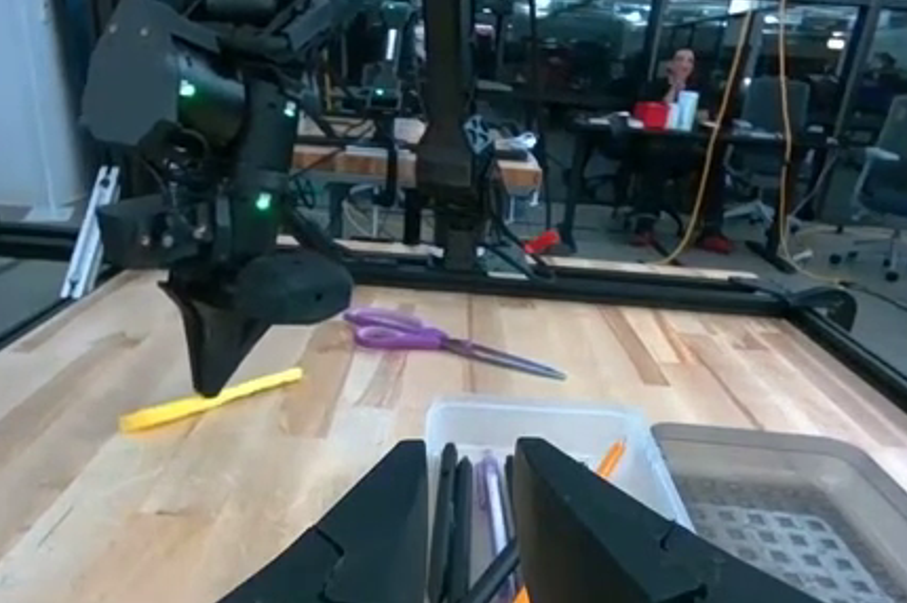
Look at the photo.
Does the yellow marker near (x=155, y=416) lie left or right of the jaws?
Answer: Pretty sure it's left.
